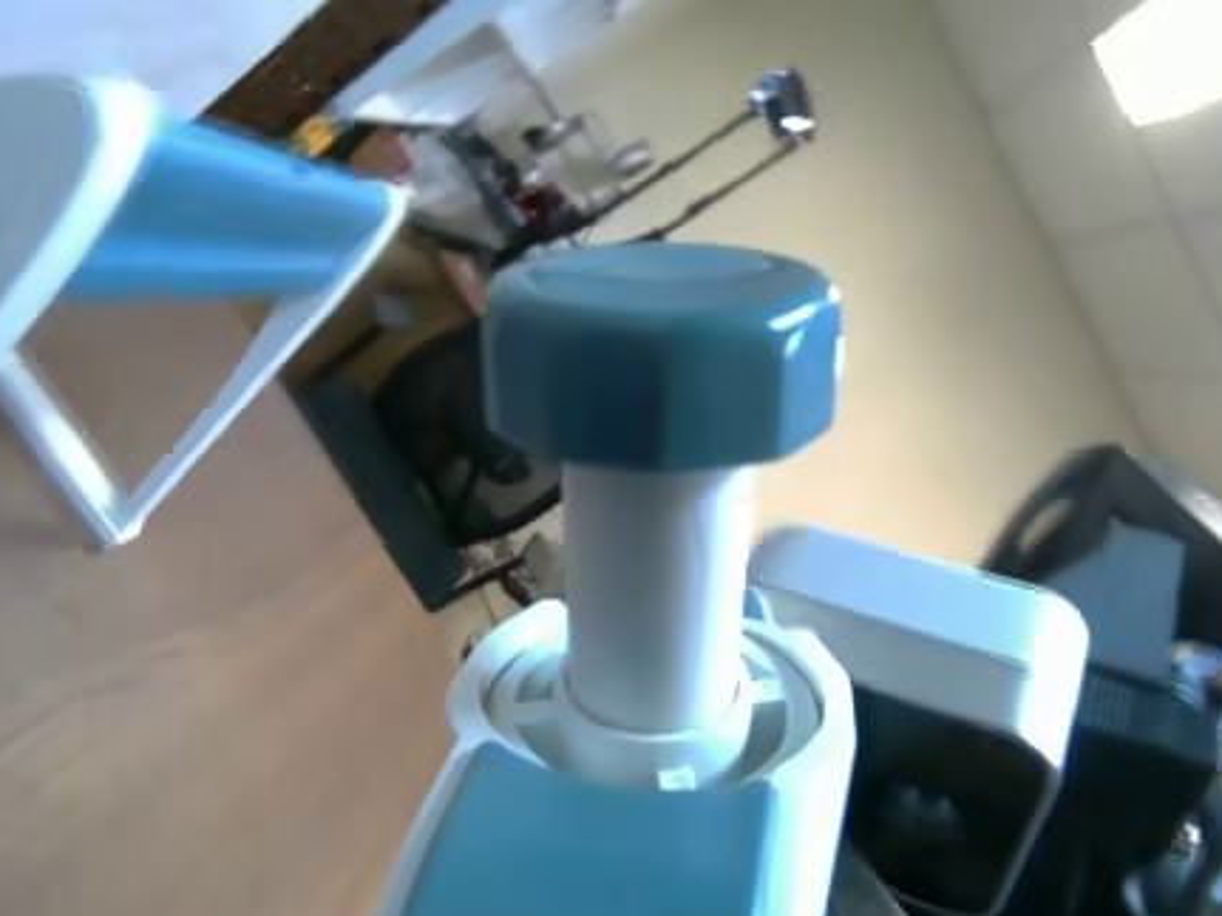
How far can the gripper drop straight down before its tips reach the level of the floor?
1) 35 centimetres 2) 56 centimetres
1)
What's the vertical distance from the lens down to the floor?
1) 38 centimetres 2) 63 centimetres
1)
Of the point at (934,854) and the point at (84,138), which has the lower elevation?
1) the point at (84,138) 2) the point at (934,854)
1)
